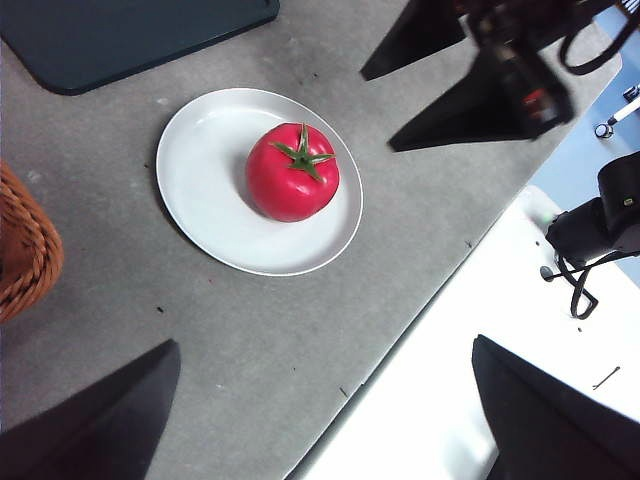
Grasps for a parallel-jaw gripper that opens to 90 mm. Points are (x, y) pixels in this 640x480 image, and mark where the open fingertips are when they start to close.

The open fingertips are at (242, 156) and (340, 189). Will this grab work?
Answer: Yes

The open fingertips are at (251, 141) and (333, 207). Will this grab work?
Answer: Yes

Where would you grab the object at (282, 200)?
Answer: [[247, 145], [335, 204]]

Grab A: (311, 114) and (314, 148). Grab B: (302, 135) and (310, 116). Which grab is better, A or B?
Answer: B

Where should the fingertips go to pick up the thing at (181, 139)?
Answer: [[294, 140], [302, 102]]

